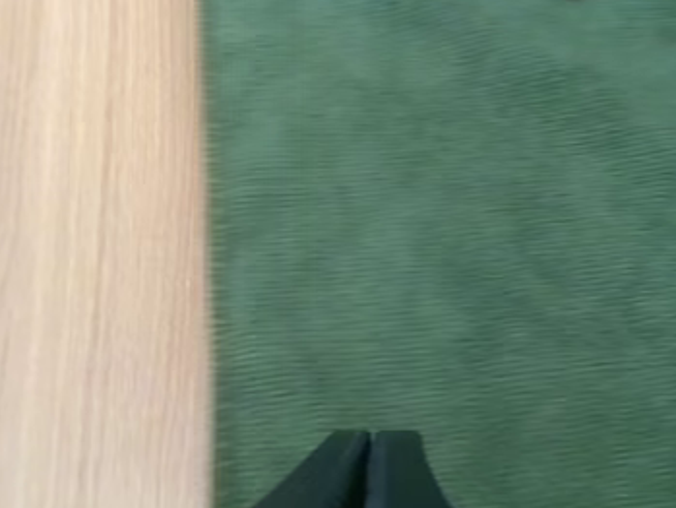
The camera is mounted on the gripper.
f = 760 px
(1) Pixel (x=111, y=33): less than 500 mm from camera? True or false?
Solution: True
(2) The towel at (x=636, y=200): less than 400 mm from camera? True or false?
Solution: True
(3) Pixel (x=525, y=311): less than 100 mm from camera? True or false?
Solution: False
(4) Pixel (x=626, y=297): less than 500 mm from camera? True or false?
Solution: True
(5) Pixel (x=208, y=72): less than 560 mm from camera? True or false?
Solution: True
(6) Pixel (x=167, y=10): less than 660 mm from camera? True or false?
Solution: True
